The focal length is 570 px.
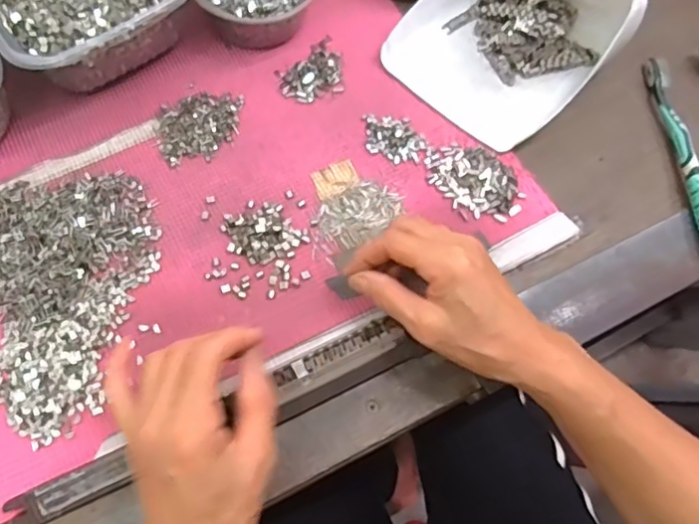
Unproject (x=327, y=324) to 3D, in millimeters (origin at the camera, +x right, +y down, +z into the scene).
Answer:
(-18, 43, 415)

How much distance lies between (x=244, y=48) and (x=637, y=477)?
426 mm

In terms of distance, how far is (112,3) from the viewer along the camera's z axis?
41.2cm

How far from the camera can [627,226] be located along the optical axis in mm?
473

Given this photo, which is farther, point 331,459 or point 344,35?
point 344,35

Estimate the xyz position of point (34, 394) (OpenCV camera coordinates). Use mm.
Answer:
(-207, 86, 367)

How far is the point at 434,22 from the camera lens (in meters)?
0.508

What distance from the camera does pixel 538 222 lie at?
1.489 ft

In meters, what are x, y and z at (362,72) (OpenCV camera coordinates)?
(0.011, -0.169, 0.493)

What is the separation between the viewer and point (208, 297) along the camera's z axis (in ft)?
1.334

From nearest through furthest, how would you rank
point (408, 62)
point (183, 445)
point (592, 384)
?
1. point (183, 445)
2. point (592, 384)
3. point (408, 62)

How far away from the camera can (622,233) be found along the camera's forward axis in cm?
47.1

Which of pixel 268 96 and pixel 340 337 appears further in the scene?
pixel 268 96

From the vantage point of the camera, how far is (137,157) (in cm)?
44.3

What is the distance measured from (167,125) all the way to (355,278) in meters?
0.210

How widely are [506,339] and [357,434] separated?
0.123 metres

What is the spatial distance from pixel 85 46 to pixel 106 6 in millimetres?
38

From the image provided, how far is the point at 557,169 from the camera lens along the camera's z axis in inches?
18.98

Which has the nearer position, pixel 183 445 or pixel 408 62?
pixel 183 445

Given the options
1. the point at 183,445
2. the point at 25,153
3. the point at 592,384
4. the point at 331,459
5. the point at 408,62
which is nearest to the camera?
the point at 183,445

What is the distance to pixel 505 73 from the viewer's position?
0.504 m

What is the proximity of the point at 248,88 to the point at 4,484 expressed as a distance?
13.34 inches

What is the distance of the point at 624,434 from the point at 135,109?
41.6 centimetres
